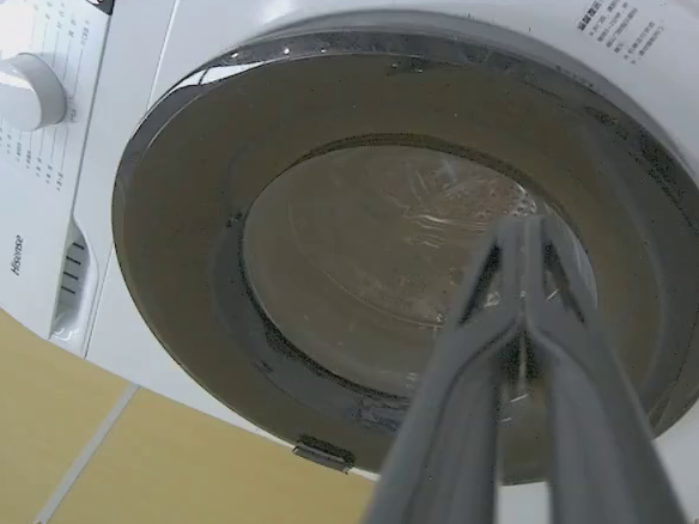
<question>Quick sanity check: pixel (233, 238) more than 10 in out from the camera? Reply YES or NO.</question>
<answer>YES</answer>
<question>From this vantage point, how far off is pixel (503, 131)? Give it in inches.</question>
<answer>14.0 in</answer>
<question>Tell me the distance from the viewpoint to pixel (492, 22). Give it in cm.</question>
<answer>34.4 cm</answer>
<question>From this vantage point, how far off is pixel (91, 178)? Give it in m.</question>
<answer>0.549 m</answer>
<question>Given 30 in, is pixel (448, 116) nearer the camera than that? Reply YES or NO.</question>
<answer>YES</answer>
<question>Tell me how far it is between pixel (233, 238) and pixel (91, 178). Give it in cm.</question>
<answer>13.1 cm</answer>
